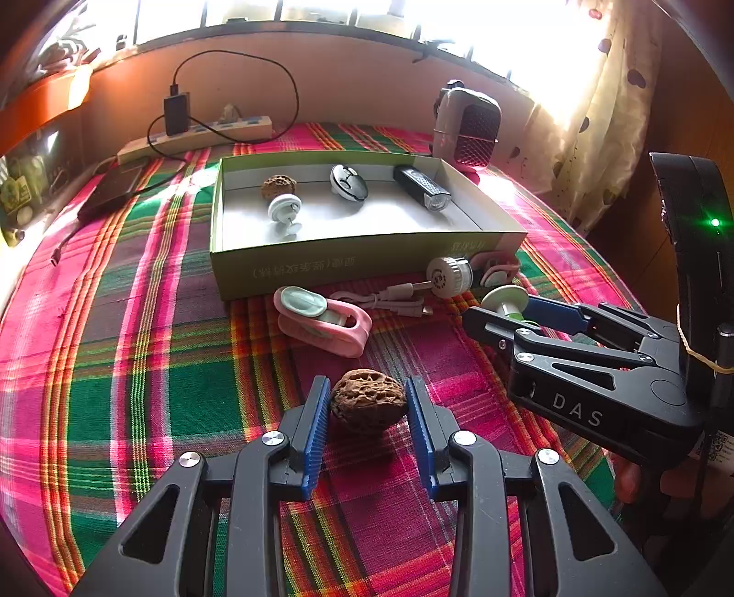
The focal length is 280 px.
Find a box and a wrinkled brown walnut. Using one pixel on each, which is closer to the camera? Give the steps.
Box: at (383, 235), depth ≈ 15.5 cm
Wrinkled brown walnut: at (368, 401), depth ≈ 10.2 cm
Compare the depths: 10.2 < 15.5
Answer: wrinkled brown walnut
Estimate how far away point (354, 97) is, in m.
0.441
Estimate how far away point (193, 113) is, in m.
0.345
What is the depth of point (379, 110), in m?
0.478
